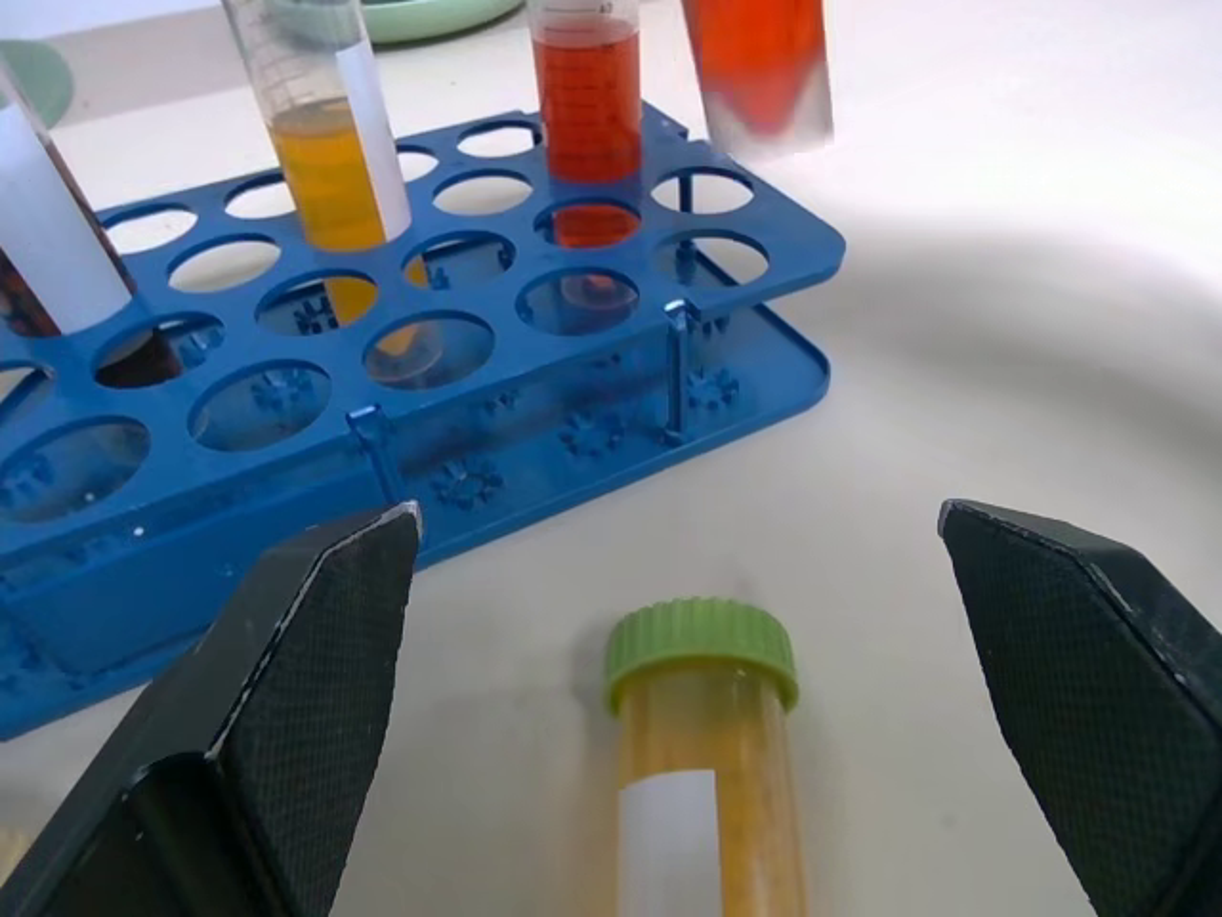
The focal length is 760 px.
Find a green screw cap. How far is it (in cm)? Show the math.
Pixel: (684, 629)
Edge pixels: (605, 657), (790, 653)
Size in the image = √((790 - 605)² + (657 - 653)²) = 185 px
Physical size ≈ 3.2 cm
Depth = focal length · physical size / size in the image = 760 · 3.2 / 185 = 13.1 cm
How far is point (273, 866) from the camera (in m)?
0.061
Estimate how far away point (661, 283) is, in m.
0.176
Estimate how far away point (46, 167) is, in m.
0.158
